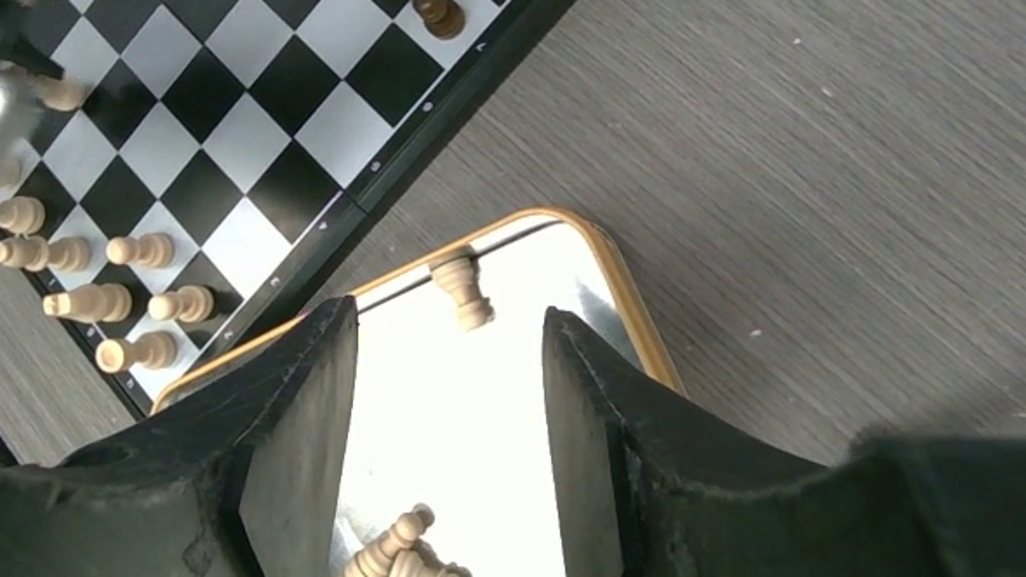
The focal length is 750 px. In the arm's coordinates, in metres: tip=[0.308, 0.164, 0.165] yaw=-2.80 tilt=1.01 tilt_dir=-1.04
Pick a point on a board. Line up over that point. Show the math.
Board: at (279, 101)
Going straight down, the gripper lands at: (562, 316)
Error right in the picture ~ -0.117 m
Error up in the picture ~ 0.089 m
Picture right, in the arm's axes = (cos(yaw), sin(yaw)) = (cos(-2.80), sin(-2.80)) = (-0.942, -0.335)
Picture up, in the arm's axes = (-sin(yaw), cos(yaw)) = (0.335, -0.942)
Move = error right * picture right + error up * picture up = -0.117 * (-0.942, -0.335) + 0.089 * (0.335, -0.942) = (0.140, -0.045) m
Target = tip + move = (0.308, 0.164) + (0.140, -0.045) = (0.448, 0.119) m
Length of the move = sqrt(0.140**2 + (-0.045)**2) = 0.147 m
Lined up to begin with (within 0.02 m)? 0.147 >= 0.02, so no
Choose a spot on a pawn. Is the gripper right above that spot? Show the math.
Pawn: at (442, 14)
Going straight down, the gripper lands at: (562, 316)
Error right in the picture ~ -0.039 m
Error up in the picture ~ 0.112 m
Picture right, in the arm's axes = (cos(yaw), sin(yaw)) = (cos(-2.80), sin(-2.80)) = (-0.942, -0.335)
Picture up, in the arm's axes = (-sin(yaw), cos(yaw)) = (0.335, -0.942)
Move = error right * picture right + error up * picture up = -0.039 * (-0.942, -0.335) + 0.112 * (0.335, -0.942) = (0.074, -0.092) m
Target = tip + move = (0.308, 0.164) + (0.074, -0.092) = (0.382, 0.072) m
Length of the move = sqrt(0.074**2 + (-0.092)**2) = 0.118 m
Lined up (within 0.02 m)? 0.118 >= 0.02, so no
